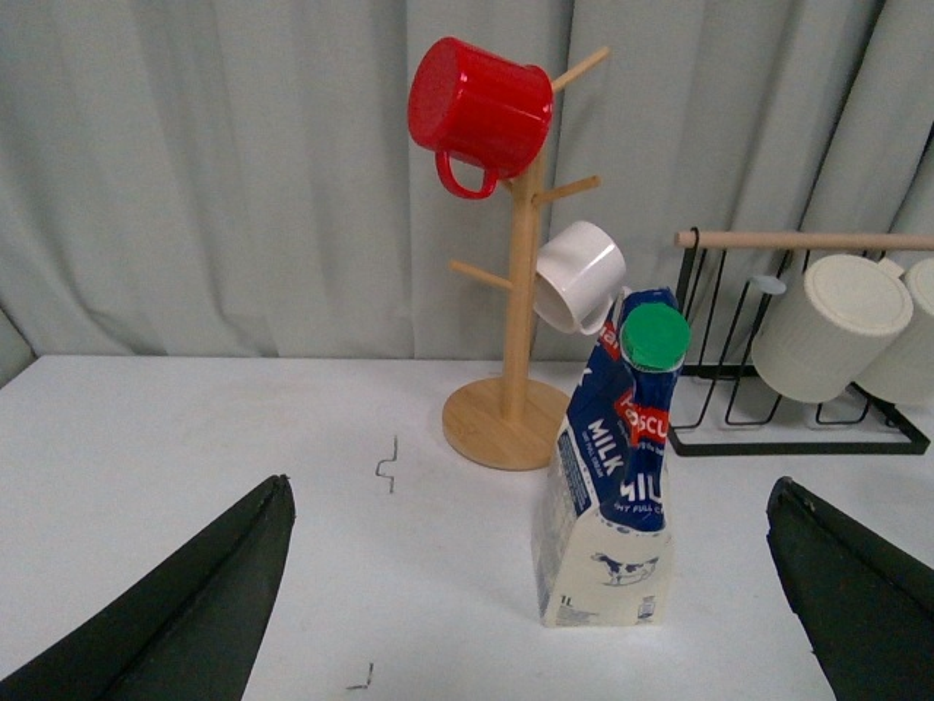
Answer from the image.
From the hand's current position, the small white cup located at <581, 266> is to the right.
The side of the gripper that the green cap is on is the right.
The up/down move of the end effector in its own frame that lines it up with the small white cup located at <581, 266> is 3.8 inches down.
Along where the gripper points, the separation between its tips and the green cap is 6.4 inches.
